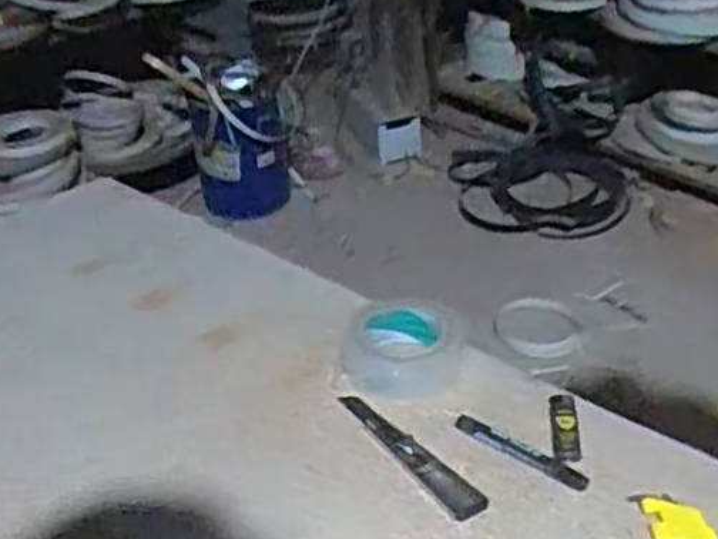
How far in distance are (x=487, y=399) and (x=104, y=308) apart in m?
0.470

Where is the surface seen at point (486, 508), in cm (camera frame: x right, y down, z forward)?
(10.4, 19.5, 75.7)

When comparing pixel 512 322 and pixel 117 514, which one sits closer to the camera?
pixel 117 514

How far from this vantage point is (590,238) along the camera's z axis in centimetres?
280.7

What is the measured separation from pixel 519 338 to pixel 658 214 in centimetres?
64.8

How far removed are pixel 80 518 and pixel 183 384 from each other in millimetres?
200

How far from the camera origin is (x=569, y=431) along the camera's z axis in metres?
0.812

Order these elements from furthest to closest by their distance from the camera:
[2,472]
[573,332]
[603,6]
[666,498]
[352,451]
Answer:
[603,6], [573,332], [2,472], [352,451], [666,498]

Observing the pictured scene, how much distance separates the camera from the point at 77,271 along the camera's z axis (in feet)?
3.719

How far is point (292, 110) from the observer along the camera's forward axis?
108.65 inches

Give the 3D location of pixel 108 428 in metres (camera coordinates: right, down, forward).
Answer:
(-0.242, 0.155, 0.918)

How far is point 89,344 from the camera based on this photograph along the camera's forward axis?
3.424ft

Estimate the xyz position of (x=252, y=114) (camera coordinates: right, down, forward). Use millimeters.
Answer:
(-318, -462, 2926)

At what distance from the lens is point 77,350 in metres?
1.035

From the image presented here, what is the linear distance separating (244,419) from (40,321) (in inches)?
12.49

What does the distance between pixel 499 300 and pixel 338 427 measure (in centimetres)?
193.7

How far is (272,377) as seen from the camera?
0.929 meters

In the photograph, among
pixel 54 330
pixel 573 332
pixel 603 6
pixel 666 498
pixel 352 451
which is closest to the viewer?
pixel 666 498

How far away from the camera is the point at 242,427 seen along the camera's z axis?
2.896 feet

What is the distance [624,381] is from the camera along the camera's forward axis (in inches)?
90.56

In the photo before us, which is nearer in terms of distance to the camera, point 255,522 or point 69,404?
point 255,522

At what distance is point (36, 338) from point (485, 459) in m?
0.535
